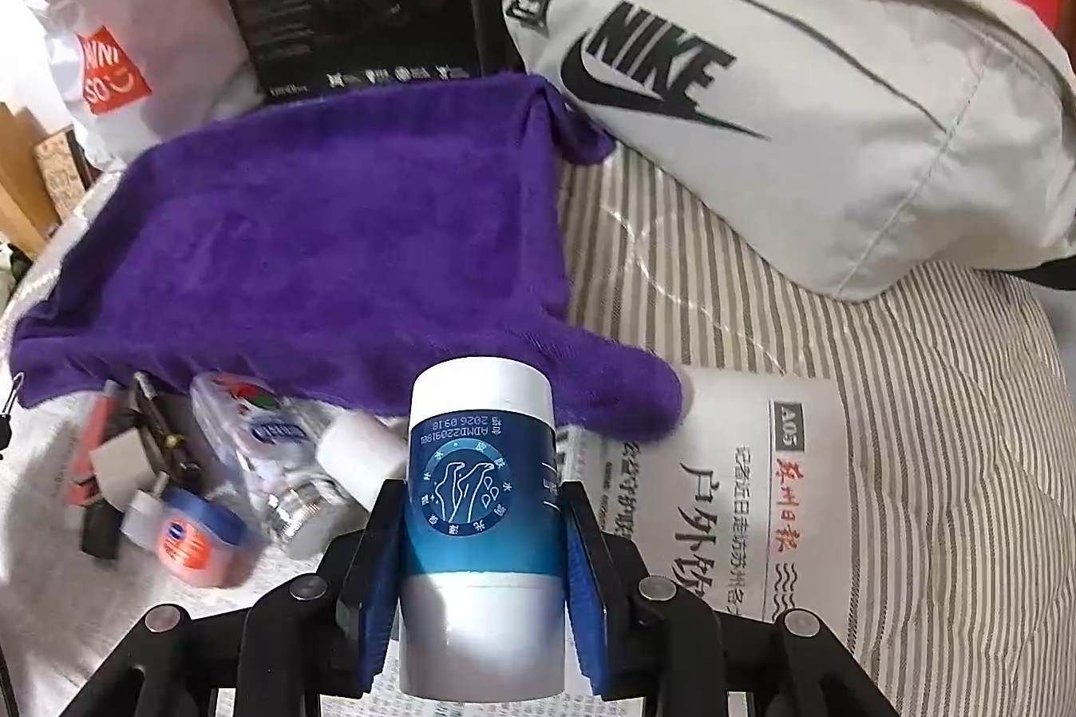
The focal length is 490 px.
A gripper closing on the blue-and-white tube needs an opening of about 3.1 centimetres.
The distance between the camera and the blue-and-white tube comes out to 8.4 centimetres.
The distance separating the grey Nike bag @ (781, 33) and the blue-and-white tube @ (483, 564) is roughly 22.4 centimetres.
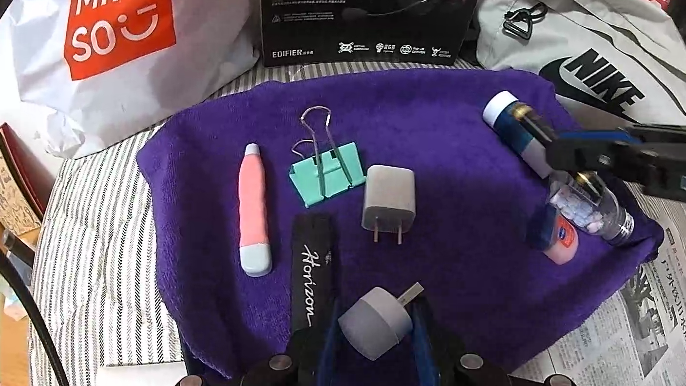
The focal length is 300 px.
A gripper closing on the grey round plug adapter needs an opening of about 2.3 centimetres.
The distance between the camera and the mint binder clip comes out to 17.3 centimetres.
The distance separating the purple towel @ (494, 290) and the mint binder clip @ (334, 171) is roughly 11.7 centimetres.
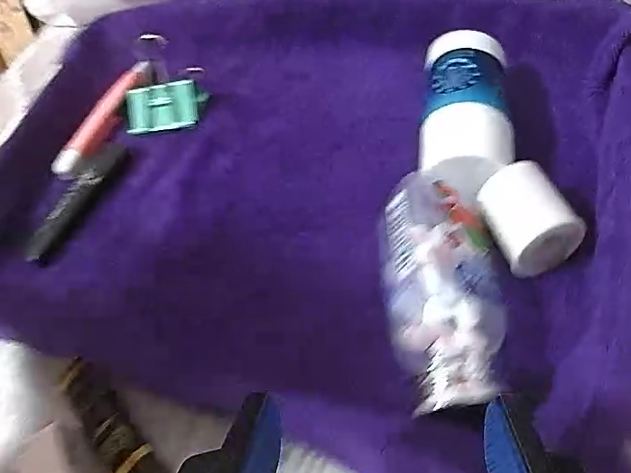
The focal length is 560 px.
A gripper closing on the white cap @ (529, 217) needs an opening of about 2.8 centimetres.
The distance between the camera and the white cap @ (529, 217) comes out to 18.2 centimetres.
